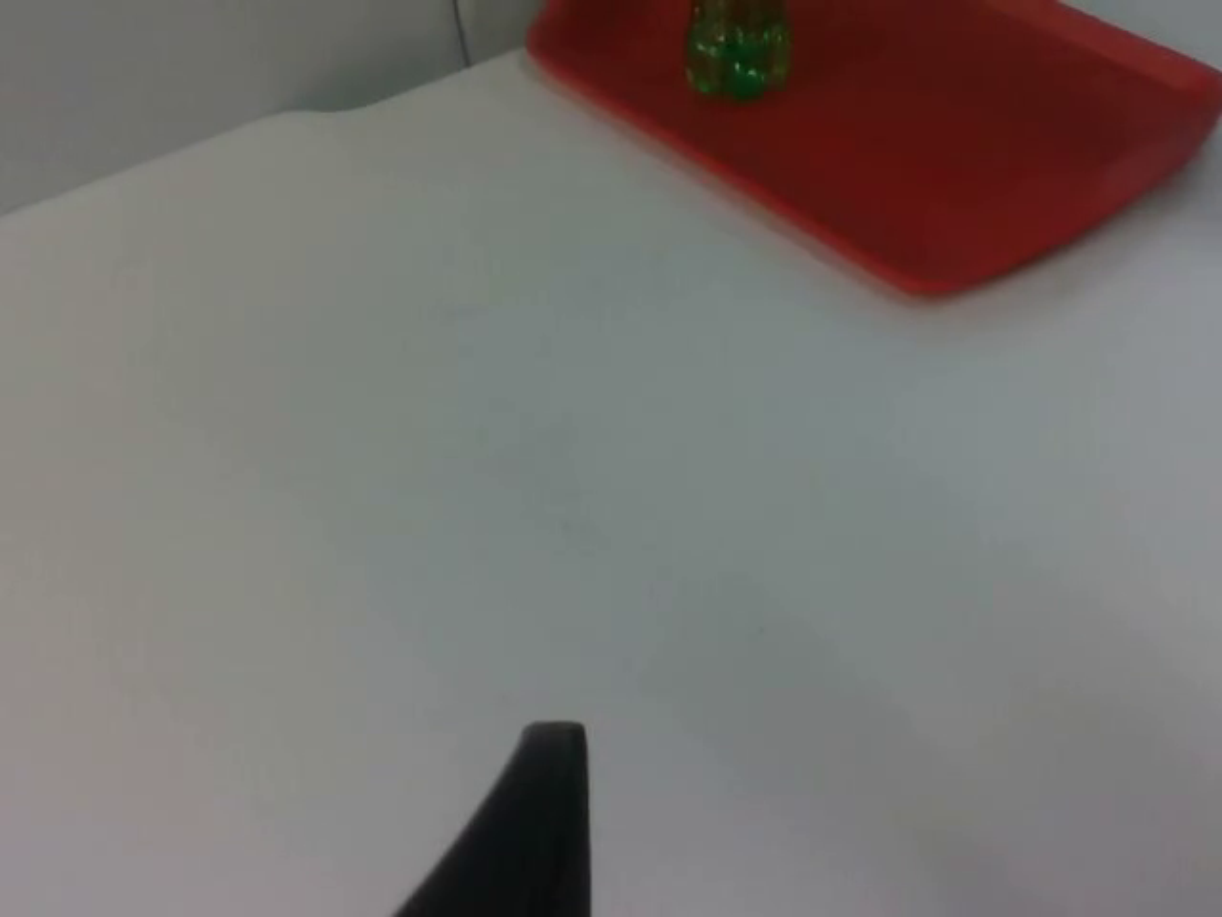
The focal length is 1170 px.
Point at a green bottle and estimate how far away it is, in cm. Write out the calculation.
Position in the image: (739, 39)
Edges: (686, 49), (791, 49)
Apparent span = 791 - 686 = 105 px
Real span ≈ 6.1 cm
Depth = focal length · real span / apparent span = 1170 · 6.1 / 105 = 68.0 cm
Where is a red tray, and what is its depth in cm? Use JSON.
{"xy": [944, 138], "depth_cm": 65.5}
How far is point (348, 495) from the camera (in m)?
0.521
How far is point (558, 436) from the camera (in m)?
0.535
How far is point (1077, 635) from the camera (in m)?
0.448
